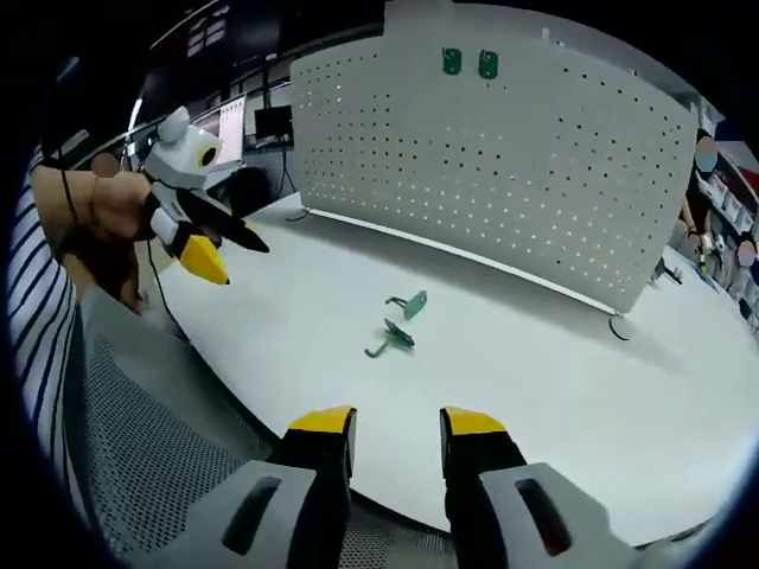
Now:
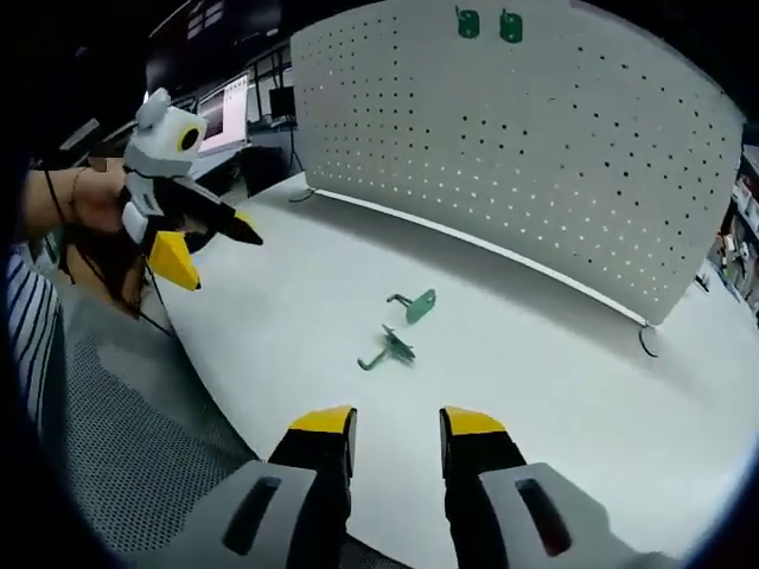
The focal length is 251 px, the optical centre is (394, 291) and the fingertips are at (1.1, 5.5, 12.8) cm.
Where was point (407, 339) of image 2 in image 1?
[406, 329]
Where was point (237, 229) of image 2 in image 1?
[247, 238]
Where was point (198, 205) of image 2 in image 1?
[214, 216]
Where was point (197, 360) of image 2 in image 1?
[210, 360]
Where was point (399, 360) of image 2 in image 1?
[400, 349]
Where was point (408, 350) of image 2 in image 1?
[408, 339]
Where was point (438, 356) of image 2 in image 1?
[433, 350]
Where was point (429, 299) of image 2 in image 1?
[422, 299]
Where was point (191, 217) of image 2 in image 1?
[208, 227]
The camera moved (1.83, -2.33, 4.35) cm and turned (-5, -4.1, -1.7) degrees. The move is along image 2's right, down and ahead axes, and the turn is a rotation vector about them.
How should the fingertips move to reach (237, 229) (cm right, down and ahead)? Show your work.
In image 1: (247, 238)
Lens distortion: too large to triangulate
Depth by eye ≈ 22.9 cm
Right of the camera ≈ -17.1 cm
Down from the camera ≈ -6.7 cm
Offset = (right, down, depth) - fingertips = (-17.1, -6.7, 22.9) - (1.1, 5.5, 12.8) = (-18.2, -12.2, 10.1) cm
Would closing now pinch that exact spot? no
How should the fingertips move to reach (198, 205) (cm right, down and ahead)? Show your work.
In image 1: (214, 216)
Lens distortion: too large to triangulate
Depth by eye ≈ 18.9 cm
Right of the camera ≈ -20.2 cm
Down from the camera ≈ -8.8 cm
Offset = (right, down, depth) - fingertips = (-20.2, -8.8, 18.9) - (1.1, 5.5, 12.8) = (-21.3, -14.3, 6.1) cm
Would closing now pinch that exact spot? no
